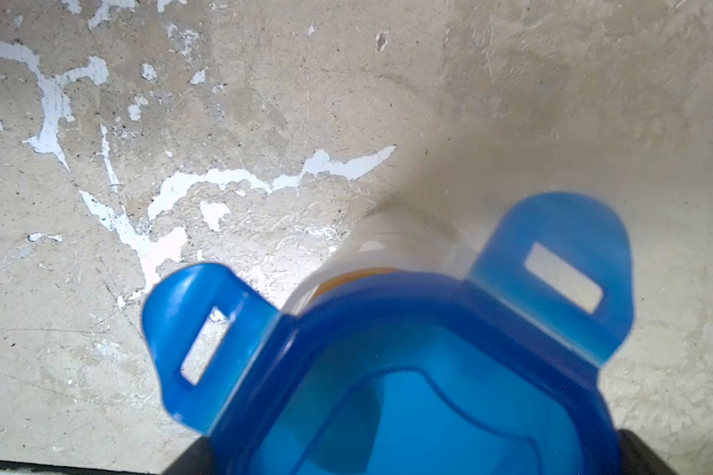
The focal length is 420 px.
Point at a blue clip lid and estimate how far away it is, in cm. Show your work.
Pixel: (404, 417)
Edge pixels: (162, 395), (598, 392)
Apparent size = sqrt((598 - 162)**2 + (395 - 392)**2) = 436 px
Actual size ~ 9.0 cm
Distance = focal length * actual size / apparent size = 420 * 9.0 / 436 = 8.7 cm
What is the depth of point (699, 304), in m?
0.252
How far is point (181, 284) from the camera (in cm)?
8.7
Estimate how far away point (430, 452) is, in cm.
8.6
